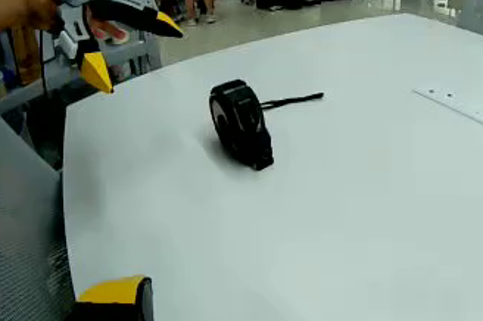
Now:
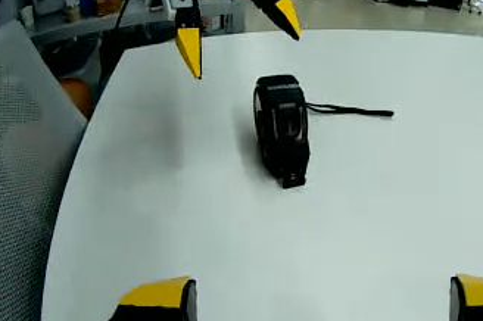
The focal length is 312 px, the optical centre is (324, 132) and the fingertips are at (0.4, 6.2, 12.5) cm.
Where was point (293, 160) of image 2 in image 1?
[260, 145]
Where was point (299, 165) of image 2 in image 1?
[266, 148]
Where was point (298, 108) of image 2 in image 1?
[253, 101]
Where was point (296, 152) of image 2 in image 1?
[260, 138]
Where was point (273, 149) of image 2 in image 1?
[241, 141]
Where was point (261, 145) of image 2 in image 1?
[226, 143]
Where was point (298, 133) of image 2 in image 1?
[257, 122]
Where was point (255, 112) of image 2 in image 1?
[214, 118]
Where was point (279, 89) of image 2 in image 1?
[233, 91]
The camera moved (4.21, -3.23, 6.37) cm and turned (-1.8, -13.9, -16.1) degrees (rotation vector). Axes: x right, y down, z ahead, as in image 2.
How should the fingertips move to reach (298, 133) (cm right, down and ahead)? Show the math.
Match in image 1: (257, 122)
Lens distortion: small
Without the rotation = (257, 122) rotated by (1.8, 13.9, 16.1) degrees = (339, 105)
Disparity in x = 339 − 298 = 41 px
Pixels from centre = 339 − 324 = 15 px
Depth = (focal length × move right − pixels from centre × move ahead) ÷ disparity = (312 × 4.21 − 15 × 6.37) ÷ 41 = (1313.52 − 95.55) ÷ 41 = 1217.97 ÷ 41 = 29.7 cm
Right of the camera = (x − centre x) × depth ÷ focal length = (298 − 324) × 29.7 ÷ 312 = -2.5 cm
Down from the camera = (y − centre y) × depth ÷ focal length = (133 − 132) × 29.7 ÷ 312 = 0.1 cm
From the fingertips = (right, down, depth) − fingertips = (-2.5, 0.1, 29.7) − (0.4, 6.2, 12.5) = (-2.9, -6.1, 17.2) cm
If I closed now, would that point be between the fingertips? no
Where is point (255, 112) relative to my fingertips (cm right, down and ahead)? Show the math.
Match in image 1: (214, 118)
Lens distortion: too large to triangulate
Depth ≈ 33.8 cm
Right of the camera = (x − centre x) × depth ÷ focal length = (255 − 324) × 33.8 ÷ 312 = -7.5 cm
Down from the camera = (y − centre y) × depth ÷ focal length = (112 − 132) × 33.8 ÷ 312 = -2.2 cm
From the fingertips = (right, down, depth) − fingertips = (-7.5, -2.2, 33.8) − (0.4, 6.2, 12.5) = (-7.9, -8.4, 21.3) cm
If I closed now, would that point be between the fingertips? no
